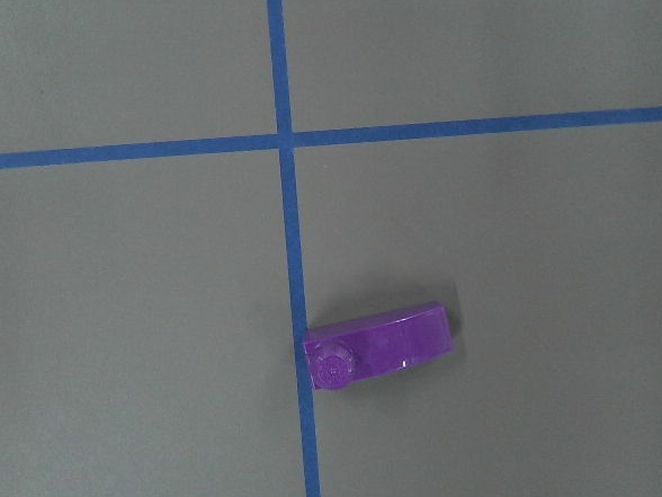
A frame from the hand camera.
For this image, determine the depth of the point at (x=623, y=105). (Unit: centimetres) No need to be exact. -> 35
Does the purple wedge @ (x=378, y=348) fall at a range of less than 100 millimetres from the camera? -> No.
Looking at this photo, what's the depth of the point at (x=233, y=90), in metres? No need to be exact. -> 0.35
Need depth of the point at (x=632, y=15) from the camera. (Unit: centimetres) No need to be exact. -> 35
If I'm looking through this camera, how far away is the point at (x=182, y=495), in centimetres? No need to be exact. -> 36
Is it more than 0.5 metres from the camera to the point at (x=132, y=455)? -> No.
